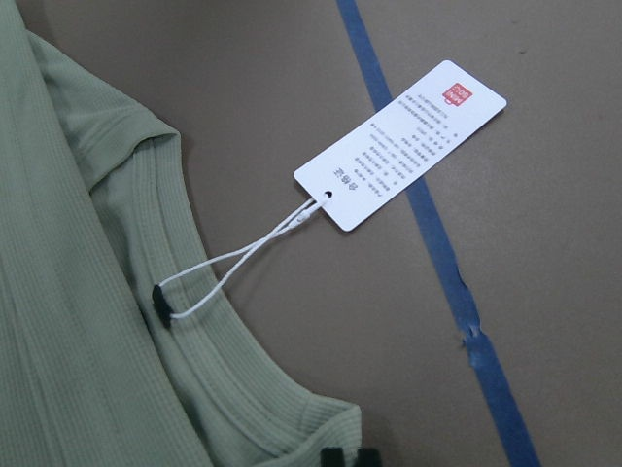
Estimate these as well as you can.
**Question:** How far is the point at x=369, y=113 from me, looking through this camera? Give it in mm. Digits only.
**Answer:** 225

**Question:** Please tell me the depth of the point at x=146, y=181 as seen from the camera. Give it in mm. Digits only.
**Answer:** 226

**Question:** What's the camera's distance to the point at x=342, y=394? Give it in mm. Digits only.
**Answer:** 172

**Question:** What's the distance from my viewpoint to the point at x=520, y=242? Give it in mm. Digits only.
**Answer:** 187

